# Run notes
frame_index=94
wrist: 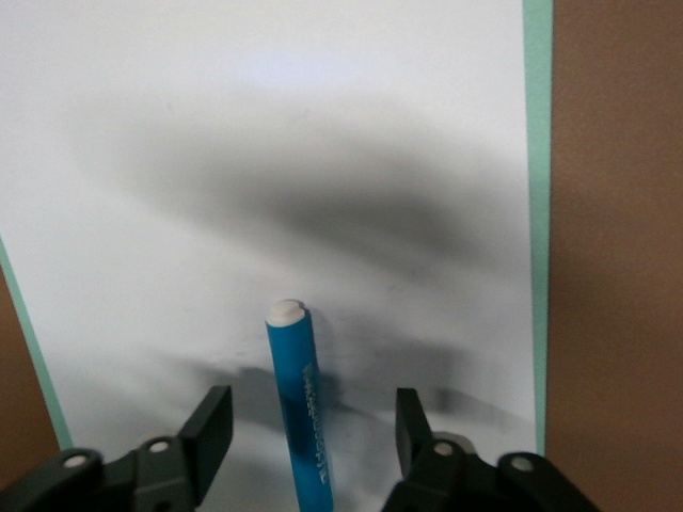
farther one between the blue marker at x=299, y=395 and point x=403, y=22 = blue marker at x=299, y=395
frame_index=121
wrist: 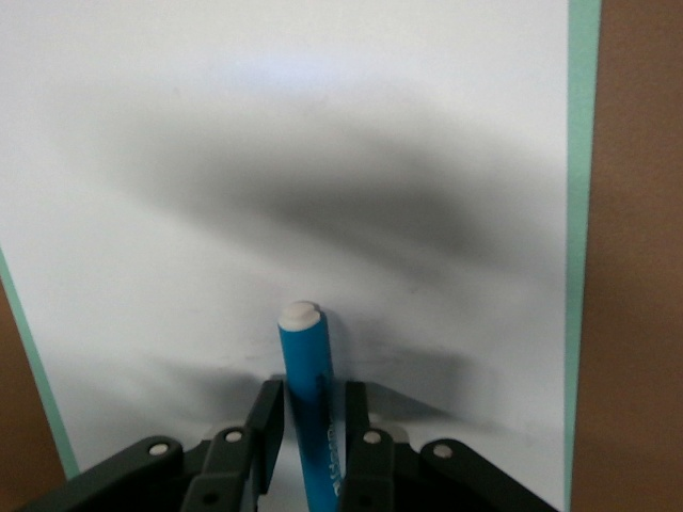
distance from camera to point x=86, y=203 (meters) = 0.153
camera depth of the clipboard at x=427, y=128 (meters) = 0.135
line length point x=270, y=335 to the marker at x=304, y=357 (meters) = 0.021
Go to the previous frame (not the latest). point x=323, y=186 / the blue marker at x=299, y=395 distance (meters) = 0.081
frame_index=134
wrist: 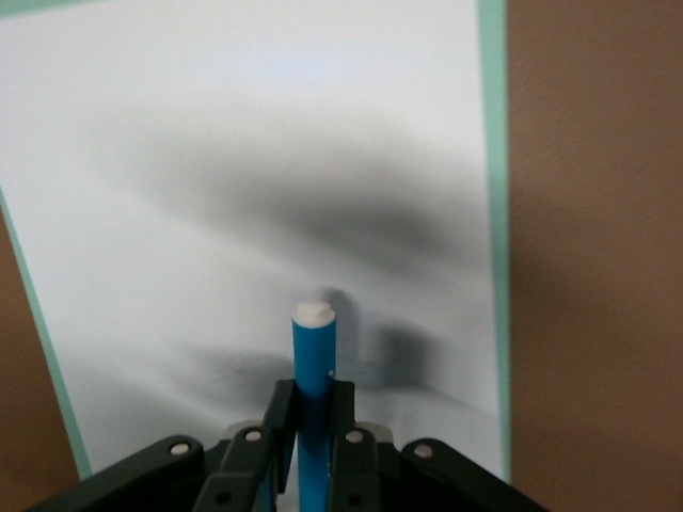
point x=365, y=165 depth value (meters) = 0.169
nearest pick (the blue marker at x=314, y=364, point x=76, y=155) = blue marker at x=314, y=364
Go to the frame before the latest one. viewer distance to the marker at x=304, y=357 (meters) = 0.145
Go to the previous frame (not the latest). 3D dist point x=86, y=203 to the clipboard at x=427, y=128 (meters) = 0.126
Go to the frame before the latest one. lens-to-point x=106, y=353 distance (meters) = 0.170
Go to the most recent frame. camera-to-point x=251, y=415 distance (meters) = 0.200
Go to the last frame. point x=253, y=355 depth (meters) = 0.193
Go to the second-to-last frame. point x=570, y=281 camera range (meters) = 0.144
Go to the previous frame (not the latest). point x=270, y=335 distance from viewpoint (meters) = 0.160
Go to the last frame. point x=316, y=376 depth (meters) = 0.149
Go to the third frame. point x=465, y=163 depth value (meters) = 0.166
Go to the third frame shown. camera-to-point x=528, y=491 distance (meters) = 0.200
